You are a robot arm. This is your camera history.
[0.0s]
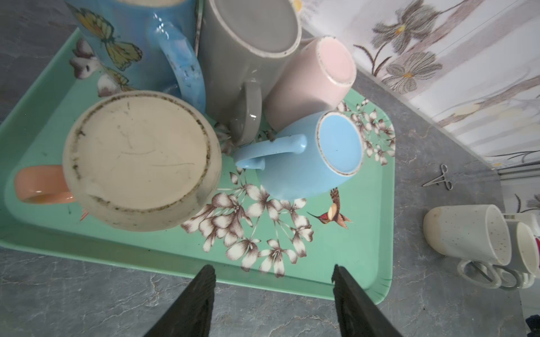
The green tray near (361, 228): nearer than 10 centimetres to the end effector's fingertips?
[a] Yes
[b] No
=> [b] No
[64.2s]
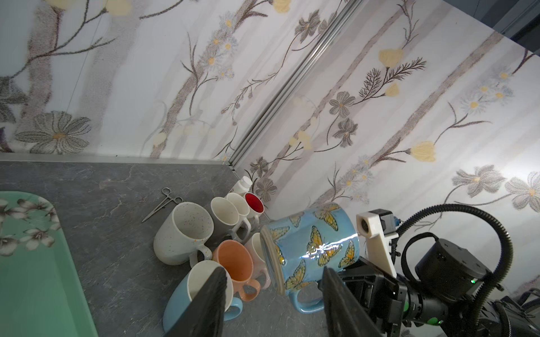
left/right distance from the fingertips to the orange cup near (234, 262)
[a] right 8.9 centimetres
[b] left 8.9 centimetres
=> [b] left 8.9 centimetres
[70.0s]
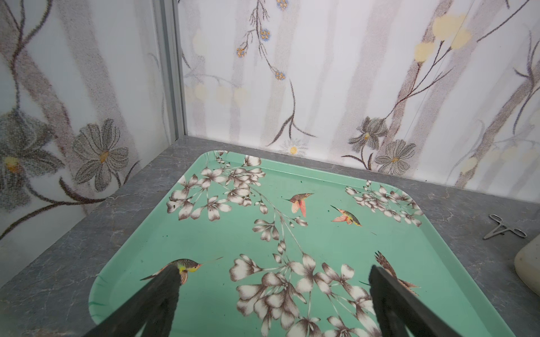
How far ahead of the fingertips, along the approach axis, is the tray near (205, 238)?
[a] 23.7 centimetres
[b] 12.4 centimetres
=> [b] 12.4 centimetres
